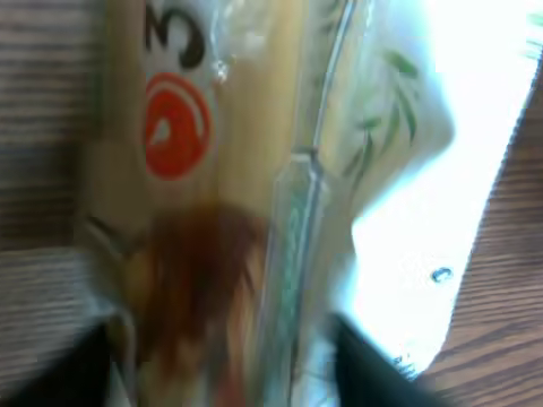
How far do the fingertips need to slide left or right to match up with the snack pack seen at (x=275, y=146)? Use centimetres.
Right by 1.2 cm
